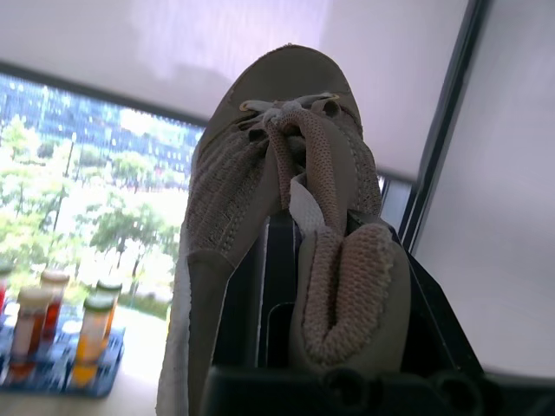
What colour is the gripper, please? Black
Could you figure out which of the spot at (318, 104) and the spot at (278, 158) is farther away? the spot at (318, 104)
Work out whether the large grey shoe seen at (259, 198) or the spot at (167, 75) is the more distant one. the spot at (167, 75)
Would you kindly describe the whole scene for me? A lace-up shoe fills the middle of the view, right at the gripper. To the left, a rack holds several capped tubes, and behind it a window with a partly lowered blind looks out on trees and buildings.
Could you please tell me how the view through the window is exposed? Bright and overexposed
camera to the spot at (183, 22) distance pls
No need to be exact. 732 mm
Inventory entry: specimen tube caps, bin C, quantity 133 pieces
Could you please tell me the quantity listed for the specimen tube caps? The listed quantity is 133 pieces.
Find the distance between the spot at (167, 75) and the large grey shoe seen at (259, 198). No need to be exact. 740 mm
